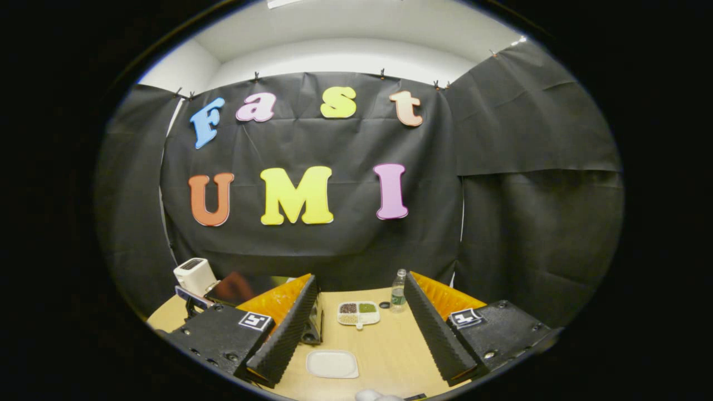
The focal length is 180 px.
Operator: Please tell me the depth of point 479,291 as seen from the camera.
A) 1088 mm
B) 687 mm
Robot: B
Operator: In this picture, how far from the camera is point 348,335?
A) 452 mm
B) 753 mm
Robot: A
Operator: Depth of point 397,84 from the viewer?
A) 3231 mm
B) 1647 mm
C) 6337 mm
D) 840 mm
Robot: D
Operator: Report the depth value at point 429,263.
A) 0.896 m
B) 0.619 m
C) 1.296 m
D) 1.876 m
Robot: A
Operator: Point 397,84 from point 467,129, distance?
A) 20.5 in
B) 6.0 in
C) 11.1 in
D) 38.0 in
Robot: A
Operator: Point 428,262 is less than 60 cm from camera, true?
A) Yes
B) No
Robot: B
